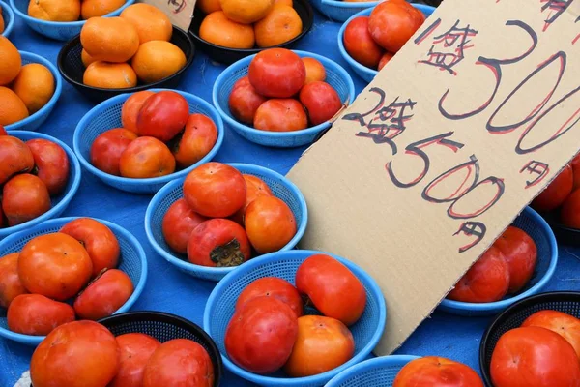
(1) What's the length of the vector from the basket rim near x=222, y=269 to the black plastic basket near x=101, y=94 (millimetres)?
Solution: 415 mm
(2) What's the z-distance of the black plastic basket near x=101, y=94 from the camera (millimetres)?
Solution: 1442 mm
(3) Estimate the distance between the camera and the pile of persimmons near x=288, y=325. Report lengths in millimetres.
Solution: 1045 mm
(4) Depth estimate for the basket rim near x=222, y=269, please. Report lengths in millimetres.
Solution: 1165 mm
